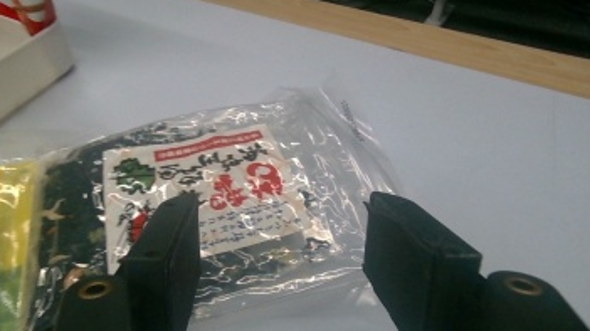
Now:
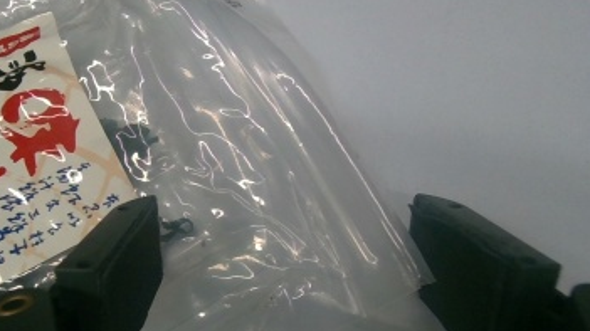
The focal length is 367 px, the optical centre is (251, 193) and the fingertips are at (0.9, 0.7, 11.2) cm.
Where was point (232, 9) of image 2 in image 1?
[361, 143]
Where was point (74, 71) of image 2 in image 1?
[283, 157]
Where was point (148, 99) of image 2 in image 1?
[317, 179]
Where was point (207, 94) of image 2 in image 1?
[347, 182]
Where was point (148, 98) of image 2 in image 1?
[317, 178]
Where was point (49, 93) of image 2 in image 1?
[270, 165]
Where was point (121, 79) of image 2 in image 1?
[305, 166]
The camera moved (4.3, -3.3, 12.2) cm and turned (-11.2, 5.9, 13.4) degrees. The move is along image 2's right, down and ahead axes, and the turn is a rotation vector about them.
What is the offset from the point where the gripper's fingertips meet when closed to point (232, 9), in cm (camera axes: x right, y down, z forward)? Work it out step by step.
Same point in image 1: (361, 143)
Lens distortion: small
Without the rotation = (361, 143) rotated by (11.2, -5.9, -13.4) degrees = (302, 49)
Shift in x = 302 − 232 = 70 px
Pixels from centre = 302 − 251 = 51 px
Depth = (focal length × move right − pixels from centre × move ahead) ÷ shift = (367 × 4.3 − 51 × 12.2) ÷ 70 = (1578.1 − 622.2) ÷ 70 = 955.9 ÷ 70 = 13.7 cm
Right of the camera = (x − centre x) × depth ÷ focal length = (232 − 251) × 13.7 ÷ 367 = -0.7 cm
Down from the camera = (y − centre y) × depth ÷ focal length = (9 − 193) × 13.7 ÷ 367 = -6.9 cm
Offset = (right, down, depth) − fingertips = (-0.7, -6.9, 13.7) − (0.9, 0.7, 11.2) = (-1.6, -7.6, 2.5) cm
Between the fingers? no
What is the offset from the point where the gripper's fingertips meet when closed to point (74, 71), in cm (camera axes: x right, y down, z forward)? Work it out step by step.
Same point in image 1: (283, 157)
Lens distortion: small
Without the rotation = (283, 157) rotated by (11.2, -5.9, -13.4) degrees = (228, 81)
Shift in x = 228 − 74 = 154 px
Pixels from centre = 228 − 251 = -23 px
Depth = (focal length × move right − pixels from centre × move ahead) ÷ shift = (367 × 4.3 − (-23) × 12.2) ÷ 154 = (1578.1 − (-280.6)) ÷ 154 = 1858.7 ÷ 154 = 12.1 cm
Right of the camera = (x − centre x) × depth ÷ focal length = (74 − 251) × 12.1 ÷ 367 = -5.8 cm
Down from the camera = (y − centre y) × depth ÷ focal length = (71 − 193) × 12.1 ÷ 367 = -4.0 cm
Offset = (right, down, depth) − fingertips = (-5.8, -4.0, 12.1) − (0.9, 0.7, 11.2) = (-6.7, -4.7, 0.9) cm
Between the fingers? no
